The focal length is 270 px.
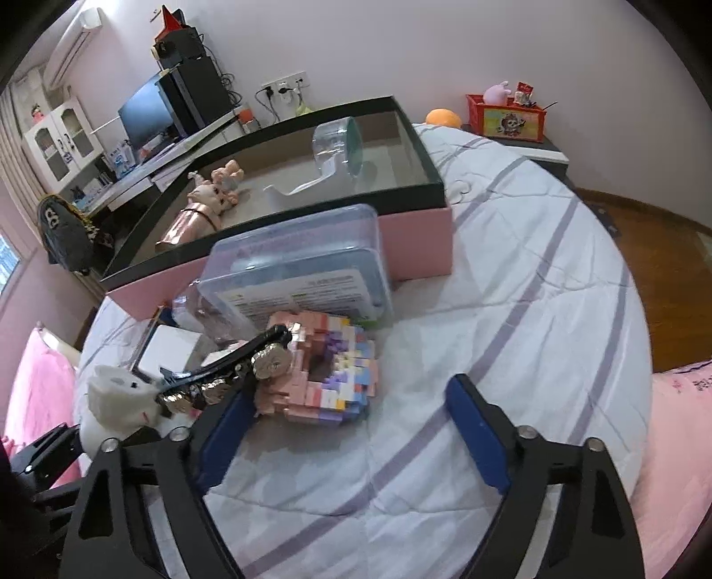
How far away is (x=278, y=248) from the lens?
113 mm

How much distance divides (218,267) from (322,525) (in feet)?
0.414

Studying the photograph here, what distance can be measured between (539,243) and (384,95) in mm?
1273

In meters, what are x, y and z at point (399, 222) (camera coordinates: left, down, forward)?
(-0.023, -0.039, 0.124)

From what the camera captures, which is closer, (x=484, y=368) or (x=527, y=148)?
(x=484, y=368)

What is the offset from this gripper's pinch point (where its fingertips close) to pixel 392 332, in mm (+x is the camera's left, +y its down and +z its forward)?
(-20, -23, 9)

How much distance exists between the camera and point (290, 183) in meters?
0.266

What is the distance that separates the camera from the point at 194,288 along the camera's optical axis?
14.9cm

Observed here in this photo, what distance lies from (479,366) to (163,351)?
18.2cm

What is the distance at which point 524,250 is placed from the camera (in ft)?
0.481

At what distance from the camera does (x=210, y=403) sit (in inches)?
4.21

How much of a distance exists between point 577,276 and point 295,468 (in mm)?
188

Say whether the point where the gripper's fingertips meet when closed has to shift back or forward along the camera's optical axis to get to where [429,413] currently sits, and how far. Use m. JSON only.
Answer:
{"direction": "back", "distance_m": 0.020}

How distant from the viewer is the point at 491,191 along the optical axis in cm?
18.6

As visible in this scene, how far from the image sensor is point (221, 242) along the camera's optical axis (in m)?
0.128

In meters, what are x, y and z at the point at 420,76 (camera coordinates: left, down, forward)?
(-0.316, -1.031, 0.890)

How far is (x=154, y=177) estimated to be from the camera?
3.019 feet

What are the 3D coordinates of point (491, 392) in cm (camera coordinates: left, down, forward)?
(-6.3, 3.9, 10.6)

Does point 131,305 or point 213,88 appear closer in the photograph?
point 131,305

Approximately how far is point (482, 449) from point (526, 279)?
0.340ft

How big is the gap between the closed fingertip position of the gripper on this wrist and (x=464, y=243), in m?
0.109

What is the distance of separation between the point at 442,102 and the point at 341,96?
484 millimetres

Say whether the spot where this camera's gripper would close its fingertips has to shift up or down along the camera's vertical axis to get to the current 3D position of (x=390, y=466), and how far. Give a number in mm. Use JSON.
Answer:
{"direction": "down", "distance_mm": 31}

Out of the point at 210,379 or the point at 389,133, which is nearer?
the point at 210,379

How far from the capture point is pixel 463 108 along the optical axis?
966mm

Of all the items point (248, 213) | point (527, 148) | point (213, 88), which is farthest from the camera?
point (213, 88)

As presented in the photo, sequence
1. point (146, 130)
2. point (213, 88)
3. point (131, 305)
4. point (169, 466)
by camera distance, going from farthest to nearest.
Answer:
1. point (146, 130)
2. point (213, 88)
3. point (131, 305)
4. point (169, 466)
